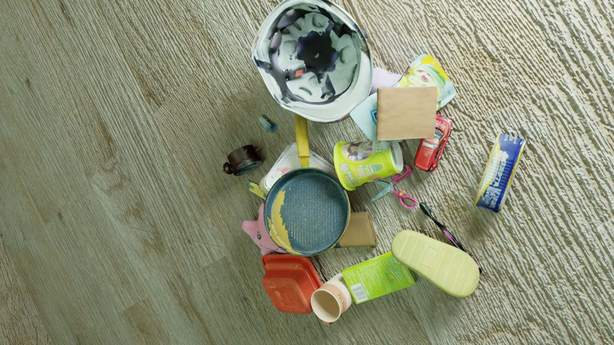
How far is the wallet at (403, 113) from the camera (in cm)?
83.5
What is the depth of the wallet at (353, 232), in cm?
105.1
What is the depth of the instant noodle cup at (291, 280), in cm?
114.9
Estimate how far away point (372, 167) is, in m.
0.886
